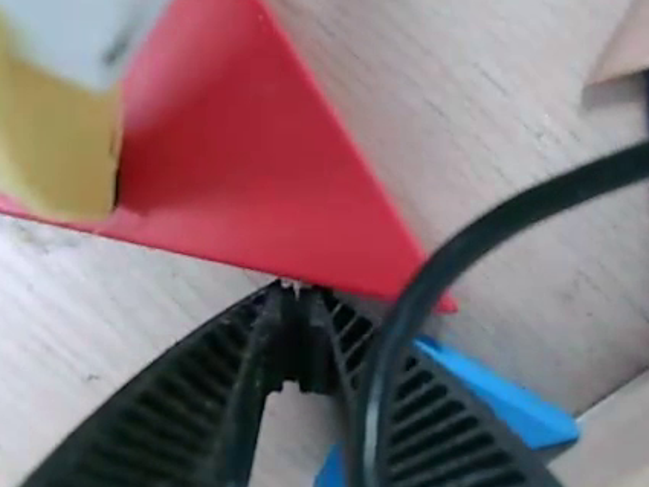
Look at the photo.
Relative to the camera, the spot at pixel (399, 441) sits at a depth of 3.7 in.
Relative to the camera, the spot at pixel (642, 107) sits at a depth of 4.6 in.
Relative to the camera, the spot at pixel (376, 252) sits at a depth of 4.7 in.
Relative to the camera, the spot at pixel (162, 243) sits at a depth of 4.8 in.
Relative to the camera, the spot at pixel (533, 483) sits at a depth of 3.3 in.
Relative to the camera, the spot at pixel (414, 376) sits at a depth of 4.0 in.
